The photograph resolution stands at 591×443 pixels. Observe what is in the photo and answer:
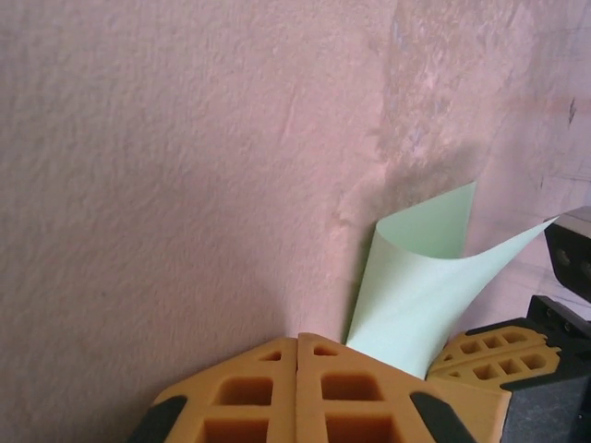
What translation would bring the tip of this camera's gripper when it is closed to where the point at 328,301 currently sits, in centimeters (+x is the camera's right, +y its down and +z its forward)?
(1.0, -1.0, 1.1)

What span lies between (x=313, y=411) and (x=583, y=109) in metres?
0.412

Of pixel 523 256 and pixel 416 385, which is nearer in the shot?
pixel 416 385

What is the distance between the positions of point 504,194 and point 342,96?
0.172 metres

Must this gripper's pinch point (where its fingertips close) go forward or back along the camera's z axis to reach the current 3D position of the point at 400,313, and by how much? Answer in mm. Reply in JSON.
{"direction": "forward", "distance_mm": 36}

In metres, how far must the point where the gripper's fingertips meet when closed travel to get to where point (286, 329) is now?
0.006

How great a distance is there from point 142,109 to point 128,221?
1.8 centimetres

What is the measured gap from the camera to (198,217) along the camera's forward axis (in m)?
0.066

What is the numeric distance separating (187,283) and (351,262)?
2.18 inches

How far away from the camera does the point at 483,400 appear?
166 millimetres

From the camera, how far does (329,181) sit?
9.1cm

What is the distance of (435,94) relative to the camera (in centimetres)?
12.0

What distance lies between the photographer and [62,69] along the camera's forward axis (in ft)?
0.152

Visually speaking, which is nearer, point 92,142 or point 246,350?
point 92,142

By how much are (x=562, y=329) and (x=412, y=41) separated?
0.619 ft

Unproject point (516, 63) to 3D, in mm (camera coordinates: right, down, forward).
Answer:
(108, -75, 171)

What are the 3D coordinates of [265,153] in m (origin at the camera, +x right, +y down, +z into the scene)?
(-0.005, -0.013, 0.074)

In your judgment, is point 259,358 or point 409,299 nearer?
point 259,358

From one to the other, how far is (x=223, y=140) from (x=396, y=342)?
11.5 cm

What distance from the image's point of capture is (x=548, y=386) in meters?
0.159

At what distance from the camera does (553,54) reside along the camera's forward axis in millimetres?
215

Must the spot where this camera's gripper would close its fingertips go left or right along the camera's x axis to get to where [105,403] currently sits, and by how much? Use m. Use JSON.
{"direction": "left", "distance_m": 0.033}

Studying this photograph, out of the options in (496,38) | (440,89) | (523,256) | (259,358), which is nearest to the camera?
(259,358)

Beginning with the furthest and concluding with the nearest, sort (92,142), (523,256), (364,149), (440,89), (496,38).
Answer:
(523,256)
(496,38)
(440,89)
(364,149)
(92,142)

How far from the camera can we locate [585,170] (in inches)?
18.74

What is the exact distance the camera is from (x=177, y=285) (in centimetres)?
6.7

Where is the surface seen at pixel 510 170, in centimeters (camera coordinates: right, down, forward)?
(12.9, -2.9, 21.1)
